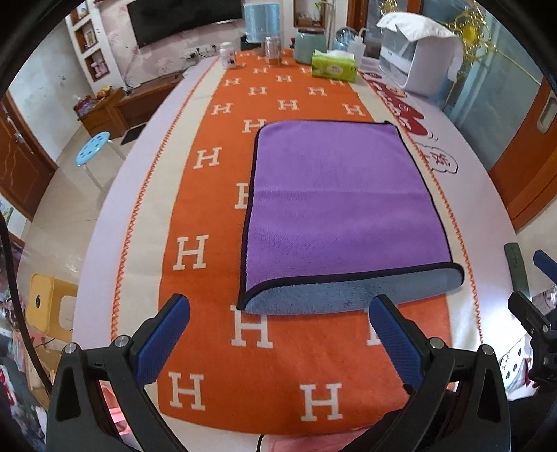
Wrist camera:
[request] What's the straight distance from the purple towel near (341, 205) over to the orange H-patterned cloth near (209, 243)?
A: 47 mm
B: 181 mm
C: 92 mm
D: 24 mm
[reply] B
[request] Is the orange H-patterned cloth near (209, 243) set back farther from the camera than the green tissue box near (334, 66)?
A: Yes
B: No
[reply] B
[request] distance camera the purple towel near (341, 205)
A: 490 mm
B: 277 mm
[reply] B
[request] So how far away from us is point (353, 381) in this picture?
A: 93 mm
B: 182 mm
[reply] B
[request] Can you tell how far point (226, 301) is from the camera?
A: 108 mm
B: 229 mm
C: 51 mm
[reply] B
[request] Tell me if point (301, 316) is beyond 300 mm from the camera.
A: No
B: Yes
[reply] A
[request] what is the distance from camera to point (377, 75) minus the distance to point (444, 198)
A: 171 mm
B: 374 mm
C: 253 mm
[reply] C
